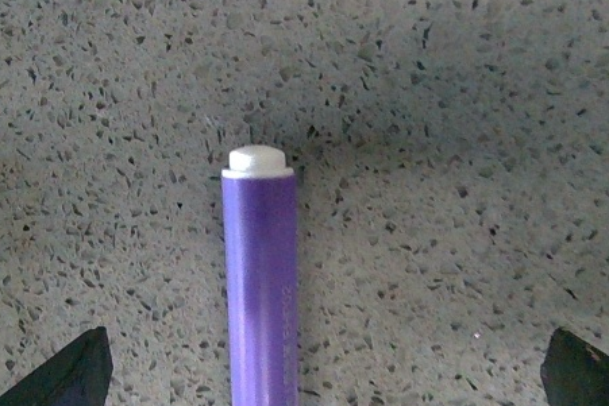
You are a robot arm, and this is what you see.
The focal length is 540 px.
What forward advance puts the fingertips level with the purple pen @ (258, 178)? (Unit: cm) around 2.6 centimetres
The purple pen is on the left or the right of the end effector? left
